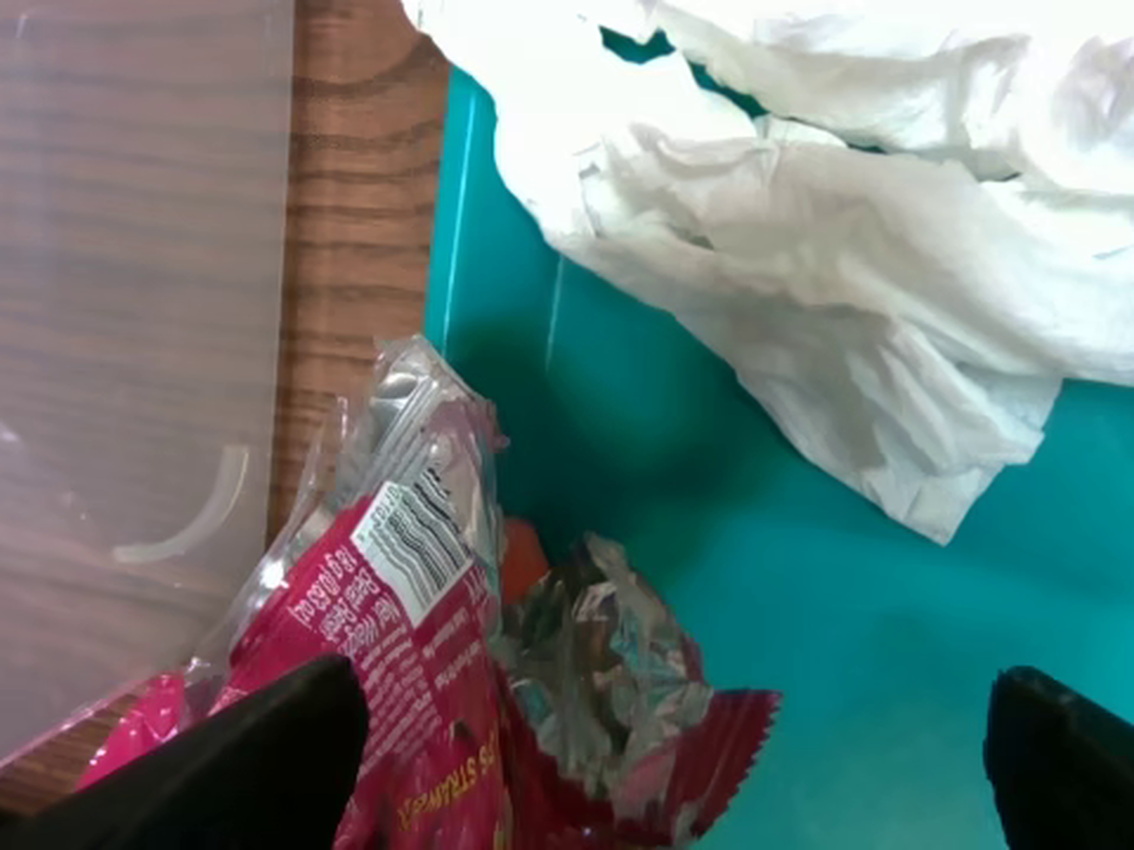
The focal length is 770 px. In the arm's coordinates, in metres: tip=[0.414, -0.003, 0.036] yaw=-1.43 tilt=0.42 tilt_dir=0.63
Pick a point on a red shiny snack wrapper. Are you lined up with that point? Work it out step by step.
Red shiny snack wrapper: at (504, 759)
Going straight down, the gripper lands at: (718, 604)
Error right in the image ≈ -0.020 m
Error up in the image ≈ -0.007 m
Image right, in the arm's axes = (cos(yaw), sin(yaw)) = (cos(-1.43), sin(-1.43)) = (0.140, -0.990)
Image up, in the arm's axes = (-sin(yaw), cos(yaw)) = (0.990, 0.140)
Move = error right × image right + error up × image up = -0.020 × (0.140, -0.990) + (-0.007) × (0.990, 0.140) = (-0.010, 0.019) m
Goal = tip + move = (0.414, -0.003) + (-0.010, 0.019) = (0.404, 0.016) m
Length of the move = √((-0.010)² + 0.019²) = 0.021 m
Lined up (within 0.02 m)? 0.021 ≥ 0.02, so no
